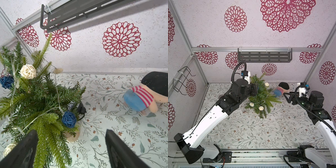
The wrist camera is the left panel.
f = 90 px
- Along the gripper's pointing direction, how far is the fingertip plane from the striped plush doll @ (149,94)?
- roughly 8.7 in
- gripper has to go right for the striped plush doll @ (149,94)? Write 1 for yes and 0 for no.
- 1
